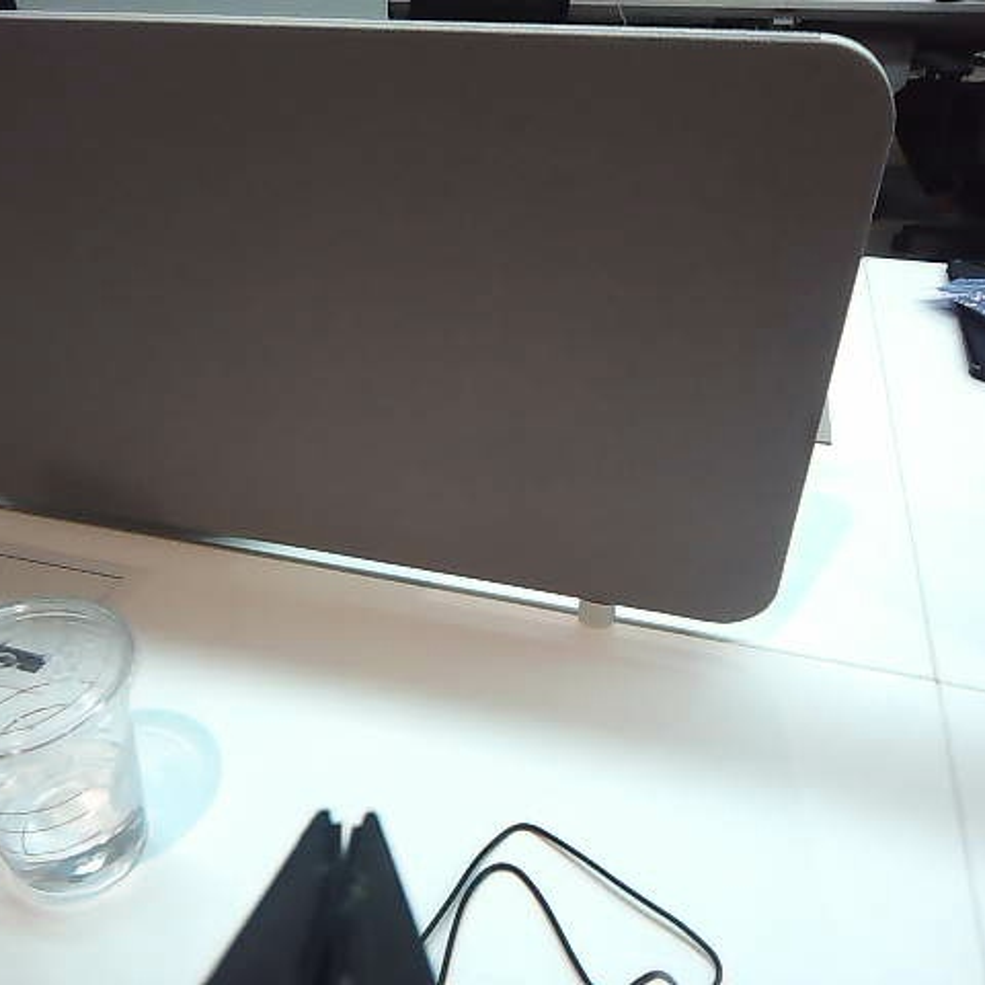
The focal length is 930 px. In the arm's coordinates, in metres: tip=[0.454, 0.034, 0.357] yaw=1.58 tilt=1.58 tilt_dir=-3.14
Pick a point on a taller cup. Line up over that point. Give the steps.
Taller cup: pixel (27, 741)
Where the gripper would land: below the image
Offset right in the image ≈ -0.159 m
Offset up in the image ≈ 0.205 m
Image right, in the arm's axes = (cos(yaw), sin(yaw)) = (cos(1.58), sin(1.58)) = (-0.009, 1.000)
Image up, in the arm's axes = (-sin(yaw), cos(yaw)) = (-1.000, -0.009)
Move = offset right × image right + offset up × image up = -0.159 × (-0.009, 1.000) + 0.205 × (-1.000, -0.009) = (-0.204, -0.161) m
Target = tip + move = (0.454, 0.034) + (-0.204, -0.161) = (0.250, -0.127) m
Distance to move = √((-0.204)² + (-0.161)²) = 0.260 m
Already lined up (within 0.02 m)? 0.260 ≥ 0.02, so no
